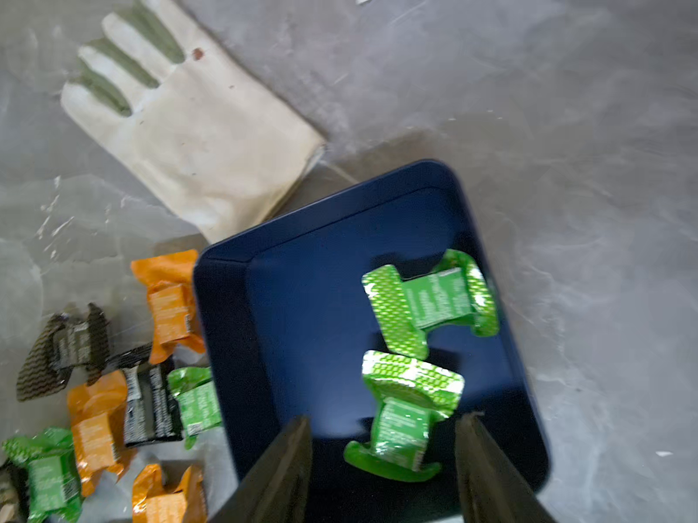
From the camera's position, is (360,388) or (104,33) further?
(104,33)

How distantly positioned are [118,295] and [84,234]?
0.072m

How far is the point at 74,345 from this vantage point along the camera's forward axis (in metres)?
0.290

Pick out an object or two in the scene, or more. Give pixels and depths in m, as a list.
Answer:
- box (313, 317): 0.246 m

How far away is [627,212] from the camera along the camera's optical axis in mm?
193

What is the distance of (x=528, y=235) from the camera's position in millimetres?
208

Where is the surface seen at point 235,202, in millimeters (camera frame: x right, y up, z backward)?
(-97, 48, -266)

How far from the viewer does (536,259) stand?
0.206 m

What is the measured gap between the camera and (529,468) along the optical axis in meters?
0.165

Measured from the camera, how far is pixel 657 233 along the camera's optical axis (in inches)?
7.35

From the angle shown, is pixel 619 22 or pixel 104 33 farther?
pixel 104 33

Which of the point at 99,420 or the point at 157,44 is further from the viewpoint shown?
the point at 157,44

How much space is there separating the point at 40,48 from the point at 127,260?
0.824 feet

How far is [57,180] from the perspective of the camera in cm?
33.2

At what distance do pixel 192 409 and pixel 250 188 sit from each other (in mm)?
180

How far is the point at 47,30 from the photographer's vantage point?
351 mm

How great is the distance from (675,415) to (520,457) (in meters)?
0.110

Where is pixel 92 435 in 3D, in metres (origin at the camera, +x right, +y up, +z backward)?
(-0.223, -0.142, -0.278)
